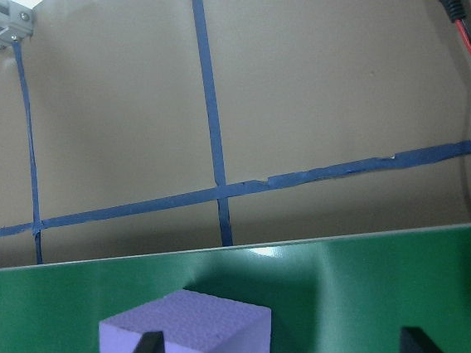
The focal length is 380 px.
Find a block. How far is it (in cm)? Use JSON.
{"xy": [217, 337], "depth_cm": 17.8}
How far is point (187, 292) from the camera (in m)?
0.233
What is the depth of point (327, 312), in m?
0.195
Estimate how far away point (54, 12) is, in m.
0.412
